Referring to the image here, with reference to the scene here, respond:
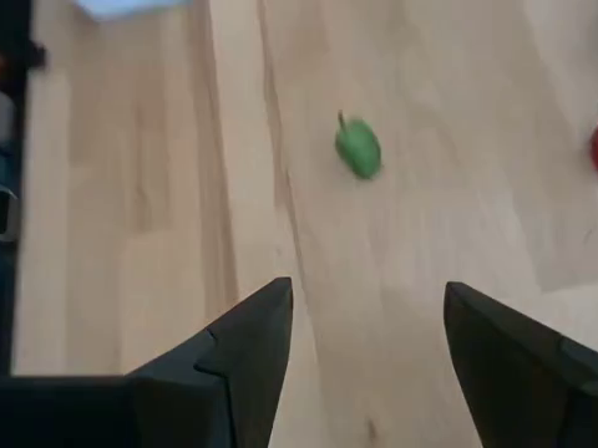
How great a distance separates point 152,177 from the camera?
326 mm

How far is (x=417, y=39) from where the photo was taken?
28.9 cm

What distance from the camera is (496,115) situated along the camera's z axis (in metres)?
0.257

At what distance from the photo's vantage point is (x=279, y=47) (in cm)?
32.4

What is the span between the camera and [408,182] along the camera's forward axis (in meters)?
0.264

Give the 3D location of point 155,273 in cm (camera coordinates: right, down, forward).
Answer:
(-10.3, 3.6, 30.2)

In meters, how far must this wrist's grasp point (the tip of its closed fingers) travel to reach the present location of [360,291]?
0.149

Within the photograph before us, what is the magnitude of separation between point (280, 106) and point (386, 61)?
0.279ft

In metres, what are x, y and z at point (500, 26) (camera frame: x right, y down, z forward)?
(0.142, -0.140, 0.273)

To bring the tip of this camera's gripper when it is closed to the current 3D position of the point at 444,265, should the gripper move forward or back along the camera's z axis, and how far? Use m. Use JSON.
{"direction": "forward", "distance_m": 0.135}

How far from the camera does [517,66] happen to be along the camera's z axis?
0.262 meters

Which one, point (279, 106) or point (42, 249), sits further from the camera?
point (42, 249)

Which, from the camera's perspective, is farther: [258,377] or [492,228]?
[492,228]

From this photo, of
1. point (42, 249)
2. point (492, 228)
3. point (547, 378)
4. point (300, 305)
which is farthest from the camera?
point (42, 249)

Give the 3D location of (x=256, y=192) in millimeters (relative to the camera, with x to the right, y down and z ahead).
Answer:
(-30, -23, 295)

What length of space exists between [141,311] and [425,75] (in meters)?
0.263

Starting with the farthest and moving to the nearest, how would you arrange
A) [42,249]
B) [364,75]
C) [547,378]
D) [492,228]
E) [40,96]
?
[40,96] > [42,249] > [364,75] > [492,228] > [547,378]

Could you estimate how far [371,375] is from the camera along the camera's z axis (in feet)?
0.782

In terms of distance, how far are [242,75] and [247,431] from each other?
303 mm

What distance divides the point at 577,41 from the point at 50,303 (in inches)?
16.61

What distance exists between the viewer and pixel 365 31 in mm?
304

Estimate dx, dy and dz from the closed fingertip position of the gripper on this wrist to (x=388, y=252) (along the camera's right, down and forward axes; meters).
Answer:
(0.037, -0.001, 0.148)

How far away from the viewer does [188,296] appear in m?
0.289

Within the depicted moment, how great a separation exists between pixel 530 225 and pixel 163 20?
13.58 inches

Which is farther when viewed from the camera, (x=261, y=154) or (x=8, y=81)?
(x=8, y=81)

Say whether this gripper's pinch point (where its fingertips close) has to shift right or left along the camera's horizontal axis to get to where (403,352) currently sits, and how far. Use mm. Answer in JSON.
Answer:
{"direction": "right", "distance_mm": 42}

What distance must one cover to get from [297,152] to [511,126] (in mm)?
146
